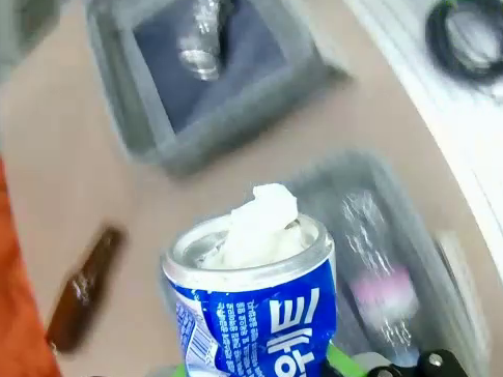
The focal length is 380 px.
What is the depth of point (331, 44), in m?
0.380
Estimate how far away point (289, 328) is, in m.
0.107
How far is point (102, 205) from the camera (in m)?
0.487
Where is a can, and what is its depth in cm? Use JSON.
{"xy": [255, 324], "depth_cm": 10.4}
